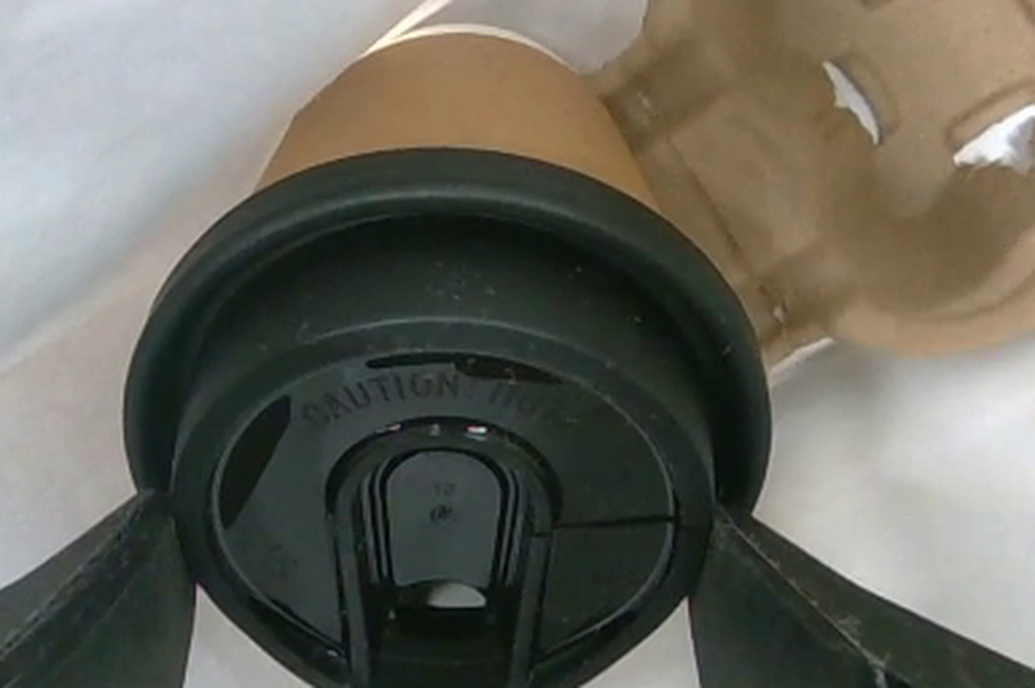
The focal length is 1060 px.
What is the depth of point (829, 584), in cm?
10.6
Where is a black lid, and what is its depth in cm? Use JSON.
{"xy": [450, 407], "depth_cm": 12.9}
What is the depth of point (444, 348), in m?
0.121
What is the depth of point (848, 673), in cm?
8.5
